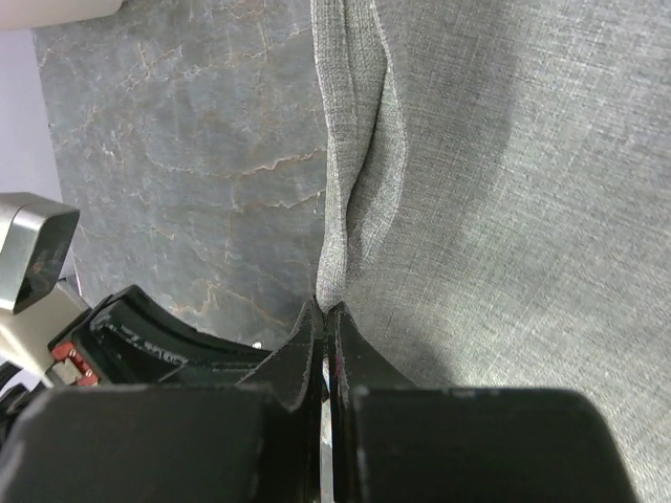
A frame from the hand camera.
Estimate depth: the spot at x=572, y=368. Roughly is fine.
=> 15 centimeters
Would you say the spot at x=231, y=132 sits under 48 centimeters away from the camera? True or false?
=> true
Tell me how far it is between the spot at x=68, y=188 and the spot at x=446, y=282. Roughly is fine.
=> 42 centimeters
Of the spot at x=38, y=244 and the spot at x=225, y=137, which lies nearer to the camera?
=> the spot at x=38, y=244
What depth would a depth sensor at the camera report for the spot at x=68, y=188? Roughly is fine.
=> 43 centimeters
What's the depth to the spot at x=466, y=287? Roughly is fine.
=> 16 centimeters
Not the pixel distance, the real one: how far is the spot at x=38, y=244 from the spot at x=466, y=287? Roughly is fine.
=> 17 centimeters
